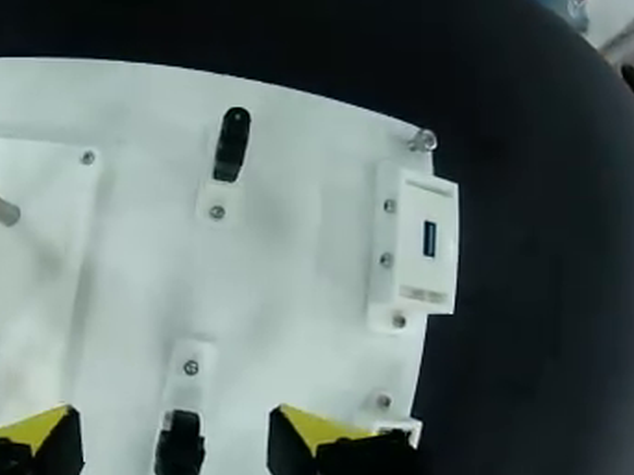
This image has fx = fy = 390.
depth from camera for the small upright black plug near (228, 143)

10.5 cm

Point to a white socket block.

(420, 239)

